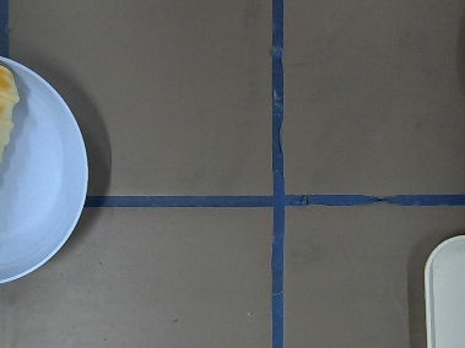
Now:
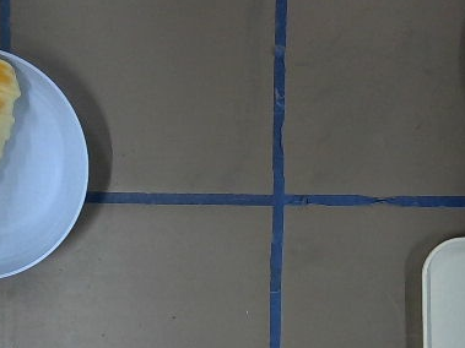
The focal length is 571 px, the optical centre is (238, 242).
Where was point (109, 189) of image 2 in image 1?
[109, 193]
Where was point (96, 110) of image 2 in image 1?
[95, 114]
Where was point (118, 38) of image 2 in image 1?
[116, 42]
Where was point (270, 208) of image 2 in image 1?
[271, 210]
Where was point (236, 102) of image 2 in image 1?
[234, 104]
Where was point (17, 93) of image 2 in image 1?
[16, 98]
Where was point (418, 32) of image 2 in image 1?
[416, 31]
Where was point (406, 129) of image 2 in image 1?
[406, 128]
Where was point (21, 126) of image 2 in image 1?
[20, 131]
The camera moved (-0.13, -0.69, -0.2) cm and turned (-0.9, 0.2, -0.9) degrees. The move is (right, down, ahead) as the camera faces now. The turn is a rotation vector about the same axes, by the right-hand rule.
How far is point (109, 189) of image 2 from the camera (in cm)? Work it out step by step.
In image 1: (109, 193)
Lens distortion: small
Without the rotation = (109, 193) rotated by (0.9, -0.2, 0.9) degrees = (108, 182)
Parallax in y = 182 - 189 = -7 px, too small to triangulate
Estimated depth ≈ 51.8 cm
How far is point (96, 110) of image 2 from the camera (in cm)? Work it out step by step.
In image 1: (95, 114)
Lens distortion: small
Without the rotation = (95, 114) rotated by (0.9, -0.2, 0.9) degrees = (94, 102)
Parallax in y = 102 - 110 = -8 px, too small to triangulate
Estimated depth ≈ 51.1 cm
